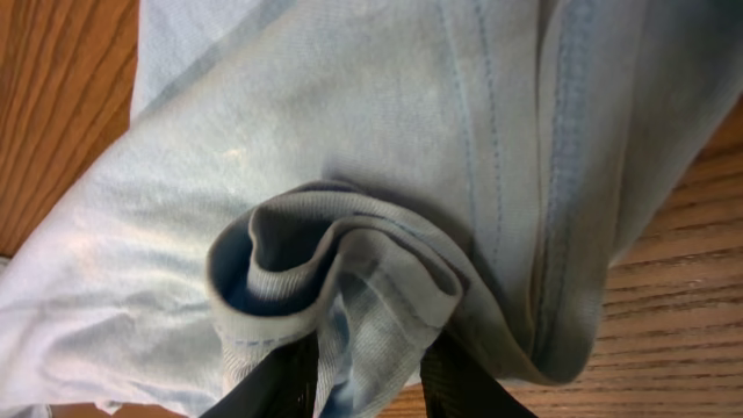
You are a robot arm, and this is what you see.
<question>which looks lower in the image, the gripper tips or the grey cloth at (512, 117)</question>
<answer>the gripper tips</answer>
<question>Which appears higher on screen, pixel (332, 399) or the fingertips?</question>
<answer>the fingertips</answer>
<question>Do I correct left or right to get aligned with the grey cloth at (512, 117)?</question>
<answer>right</answer>
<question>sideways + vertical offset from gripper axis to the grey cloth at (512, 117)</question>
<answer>1.3 inches right; 2.1 inches up</answer>
